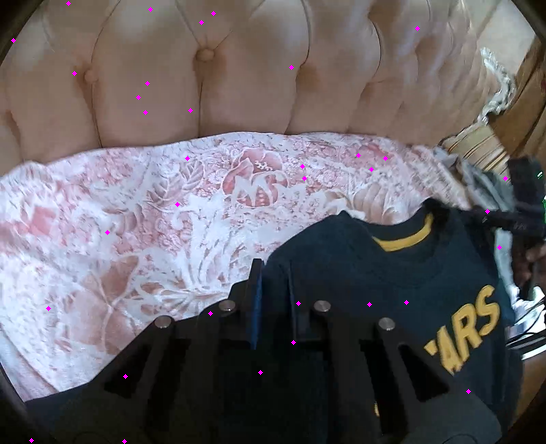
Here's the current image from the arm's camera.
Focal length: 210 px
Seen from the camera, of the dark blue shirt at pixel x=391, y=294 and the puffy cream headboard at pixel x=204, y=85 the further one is the puffy cream headboard.
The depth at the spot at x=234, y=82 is 20.8 cm.
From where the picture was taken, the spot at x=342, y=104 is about 30.1 cm away.
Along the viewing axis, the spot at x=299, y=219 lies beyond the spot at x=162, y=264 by 5.1 cm.
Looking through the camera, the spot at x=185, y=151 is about 19.5 cm away.
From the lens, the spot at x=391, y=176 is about 26.8 cm away.
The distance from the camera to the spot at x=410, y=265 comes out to 16.7 cm.
